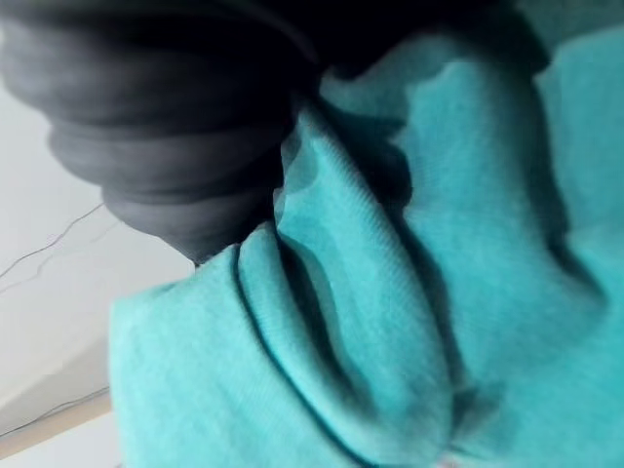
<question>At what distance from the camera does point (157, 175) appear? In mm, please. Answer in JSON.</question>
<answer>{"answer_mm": 64}</answer>
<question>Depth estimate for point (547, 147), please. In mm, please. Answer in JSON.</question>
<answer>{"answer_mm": 52}</answer>
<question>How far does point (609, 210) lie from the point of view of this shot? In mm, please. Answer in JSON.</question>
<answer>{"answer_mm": 48}</answer>
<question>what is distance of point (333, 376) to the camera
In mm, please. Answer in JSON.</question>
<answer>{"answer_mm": 57}</answer>
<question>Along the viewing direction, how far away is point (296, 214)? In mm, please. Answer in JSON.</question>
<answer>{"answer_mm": 67}</answer>
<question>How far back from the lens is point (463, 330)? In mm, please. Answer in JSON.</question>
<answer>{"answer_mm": 57}</answer>
